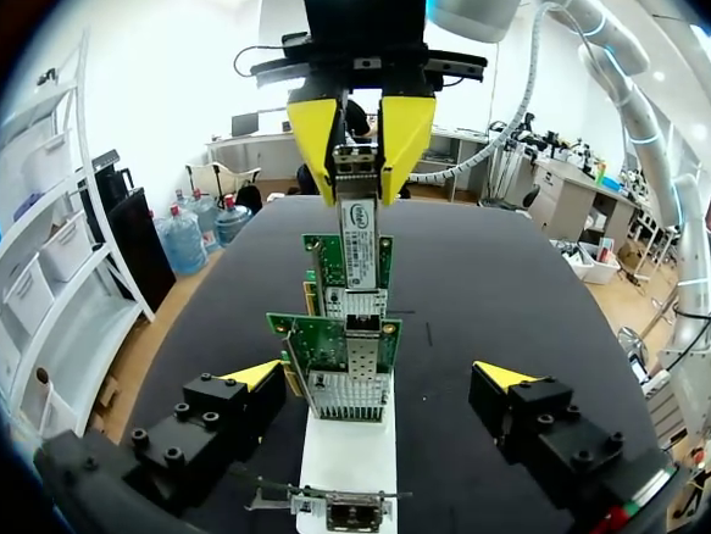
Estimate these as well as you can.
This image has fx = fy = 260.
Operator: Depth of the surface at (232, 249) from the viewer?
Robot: Depth: 44.3 centimetres.
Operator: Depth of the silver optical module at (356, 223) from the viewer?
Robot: Depth: 11.3 centimetres.
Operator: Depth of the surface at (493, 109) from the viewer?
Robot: Depth: 214.5 centimetres.
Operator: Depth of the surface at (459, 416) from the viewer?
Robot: Depth: 20.4 centimetres.
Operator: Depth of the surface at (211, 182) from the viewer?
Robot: Depth: 173.0 centimetres.
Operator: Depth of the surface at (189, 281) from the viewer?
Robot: Depth: 152.7 centimetres.
